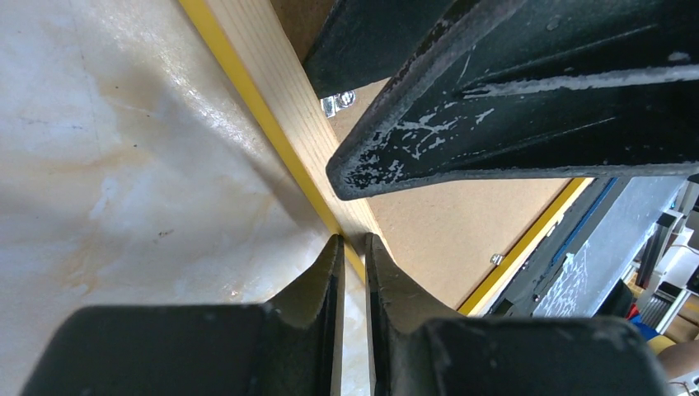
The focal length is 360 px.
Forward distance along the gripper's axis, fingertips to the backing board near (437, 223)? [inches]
The forward distance from the fingertips along the gripper's axis to the backing board near (437, 223) is 1.4 inches.
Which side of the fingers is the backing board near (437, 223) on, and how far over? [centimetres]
Compared with the fingertips, the backing board near (437, 223) sits off to the side by 4.6 centimetres right.
